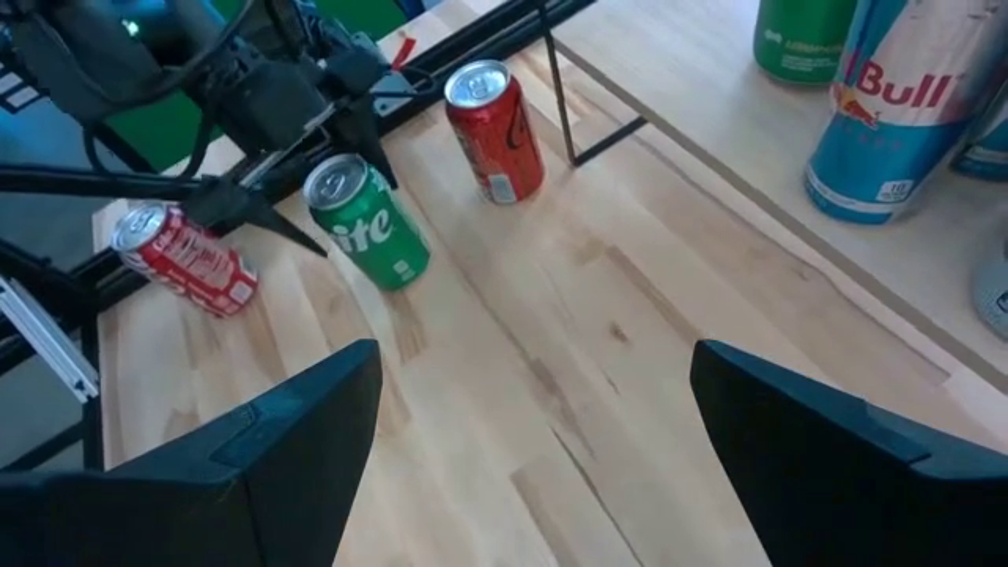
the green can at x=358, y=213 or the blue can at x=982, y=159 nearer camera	The blue can.
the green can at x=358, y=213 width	61 millimetres.
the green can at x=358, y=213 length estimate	129 millimetres.
